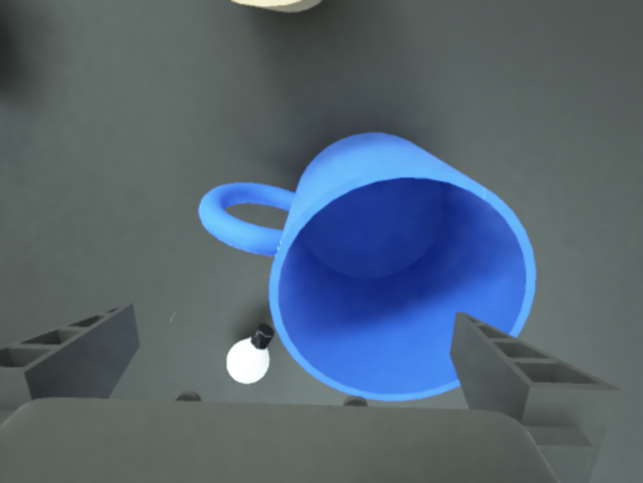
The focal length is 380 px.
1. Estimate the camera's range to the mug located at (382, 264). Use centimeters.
22.9 cm
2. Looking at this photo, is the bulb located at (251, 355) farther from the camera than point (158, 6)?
yes
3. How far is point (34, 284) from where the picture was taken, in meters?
0.242 m
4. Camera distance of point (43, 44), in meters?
0.191 m
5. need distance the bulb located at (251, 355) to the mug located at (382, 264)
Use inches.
3.9 in
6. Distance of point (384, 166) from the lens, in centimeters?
11.6 cm
